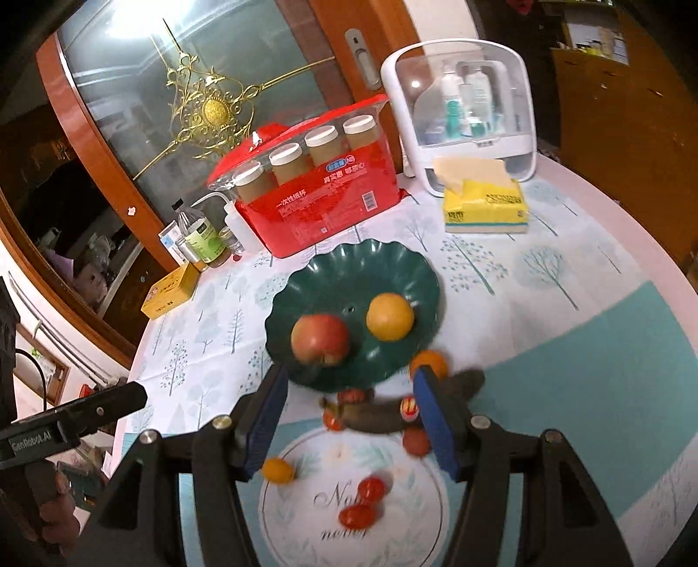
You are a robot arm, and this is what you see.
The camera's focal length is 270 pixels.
- Out of the spot at [452, 182] and the red-yellow apple at [320, 338], which is closer in?
[A] the red-yellow apple at [320, 338]
[B] the spot at [452, 182]
- A
- please estimate depth for the blackened banana at [371, 416]
[A] 22.7 cm
[B] 87.8 cm
[C] 44.6 cm
[D] 11.5 cm
- A
- Checking: how far is the red-yellow apple at [320, 338] from the orange at [390, 316]?
[A] 7.7 cm
[B] 12.8 cm
[C] 4.6 cm
[D] 21.2 cm
- A
- If I'm looking through this camera, how far away is the orange at [390, 316]?
[A] 28.0 cm
[B] 16.3 cm
[C] 9.4 cm
- A
- Figure out whether the dark green scalloped plate at [349, 270] or the spot at [473, 442] is nearer the camera.
[A] the dark green scalloped plate at [349, 270]
[B] the spot at [473, 442]
- B
- What's the depth to the spot at [360, 459]?
[A] 11.7 cm
[B] 23.4 cm
- B
- Would you say the spot at [309, 427] sits under 20 cm away from the camera?
[A] Yes
[B] No
- B
- What depth would a depth sensor at the camera report for the spot at [423, 189]?
[A] 50.3 cm
[B] 23.8 cm
- A
